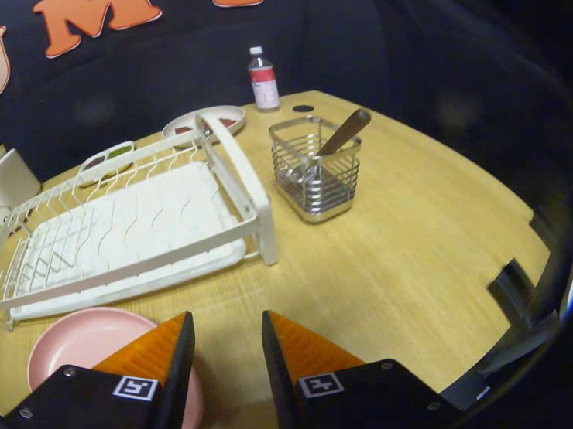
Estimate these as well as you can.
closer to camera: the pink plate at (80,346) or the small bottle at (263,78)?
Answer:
The pink plate
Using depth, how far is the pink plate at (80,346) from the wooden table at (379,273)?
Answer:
30.6 cm
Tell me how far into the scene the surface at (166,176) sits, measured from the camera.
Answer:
37.8 cm
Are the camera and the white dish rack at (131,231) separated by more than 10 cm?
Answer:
Yes
